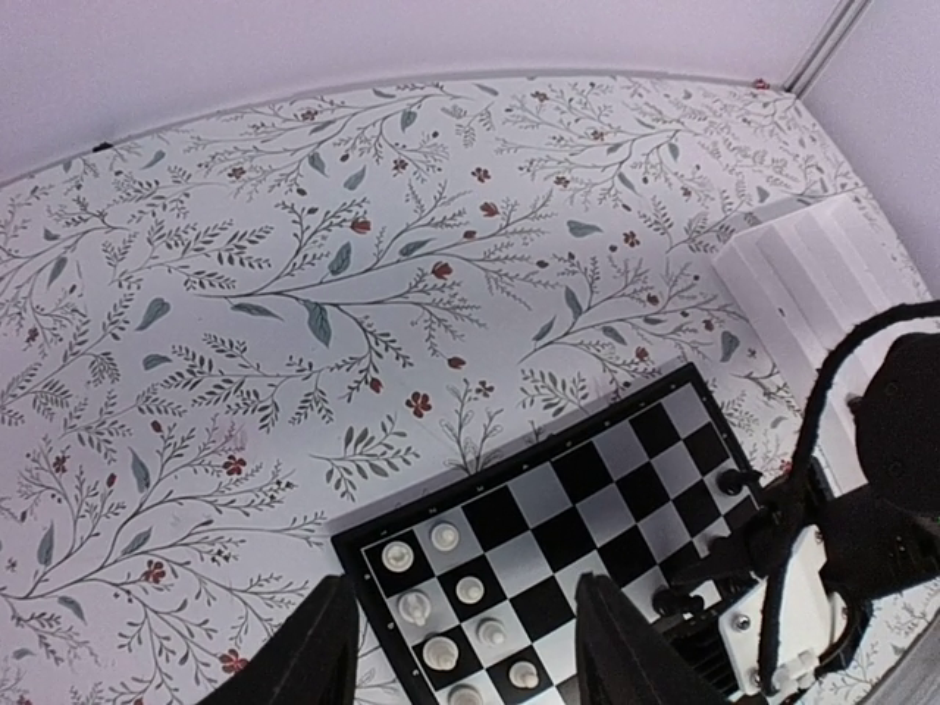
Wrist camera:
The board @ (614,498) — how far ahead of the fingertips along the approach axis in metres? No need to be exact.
0.17 m
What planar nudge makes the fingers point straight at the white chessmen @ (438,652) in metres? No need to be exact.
left 0.02 m, down 0.17 m
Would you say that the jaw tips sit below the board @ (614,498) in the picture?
yes
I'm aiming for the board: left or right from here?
right
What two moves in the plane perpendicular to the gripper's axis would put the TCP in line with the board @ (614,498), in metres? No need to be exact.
right 0.09 m, down 0.13 m
